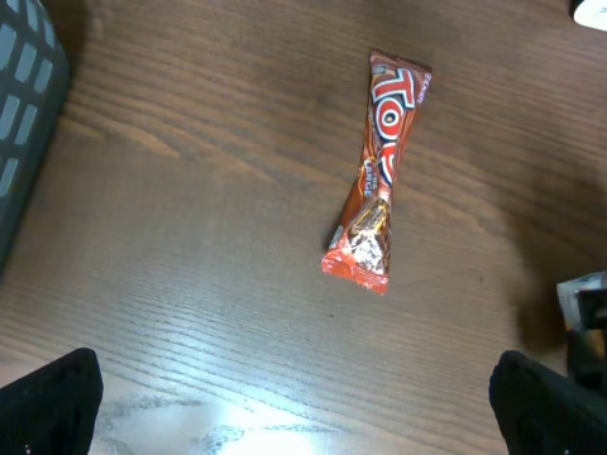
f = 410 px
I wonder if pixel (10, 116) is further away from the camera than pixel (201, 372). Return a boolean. False
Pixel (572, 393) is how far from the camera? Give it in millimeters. 72 mm.
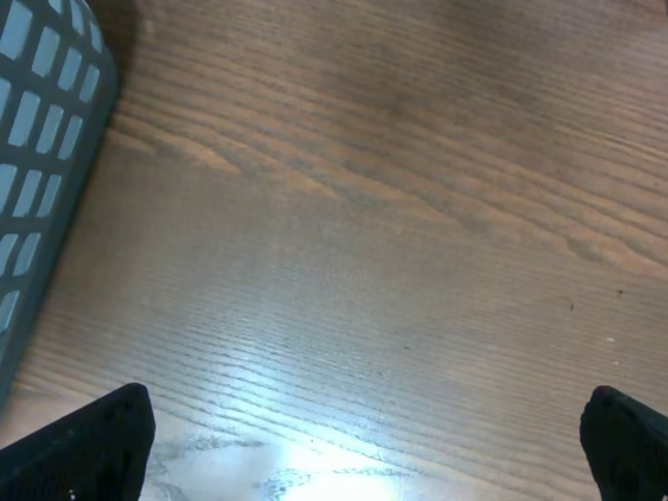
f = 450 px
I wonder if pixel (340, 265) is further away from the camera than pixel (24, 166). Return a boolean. True
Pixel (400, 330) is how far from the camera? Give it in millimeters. 324 mm.
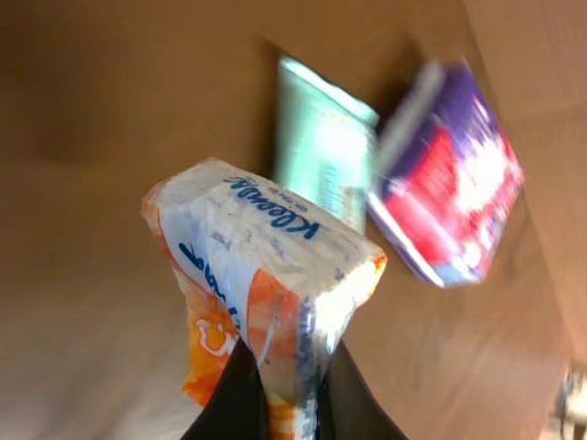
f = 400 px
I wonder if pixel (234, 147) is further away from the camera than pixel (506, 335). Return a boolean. False
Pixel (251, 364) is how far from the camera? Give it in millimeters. 76 mm.
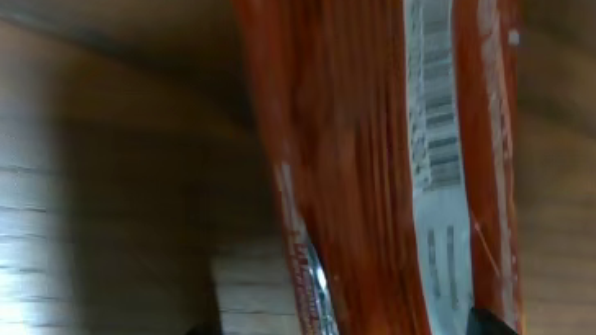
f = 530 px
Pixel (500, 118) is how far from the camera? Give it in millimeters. 94 mm.
